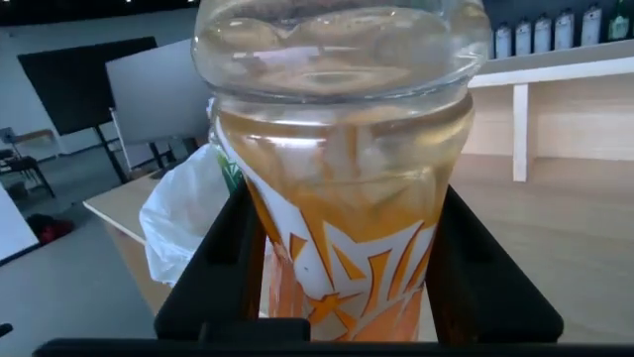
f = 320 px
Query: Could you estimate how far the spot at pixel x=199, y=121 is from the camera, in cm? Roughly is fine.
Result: 101 cm
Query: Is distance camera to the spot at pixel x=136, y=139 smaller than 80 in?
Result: yes
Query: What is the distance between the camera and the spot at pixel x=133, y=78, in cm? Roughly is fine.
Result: 103 cm
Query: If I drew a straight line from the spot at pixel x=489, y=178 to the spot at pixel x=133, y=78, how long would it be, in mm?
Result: 1062 mm
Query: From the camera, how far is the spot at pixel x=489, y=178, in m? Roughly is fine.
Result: 0.55 m
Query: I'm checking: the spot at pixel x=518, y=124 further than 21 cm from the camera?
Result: yes
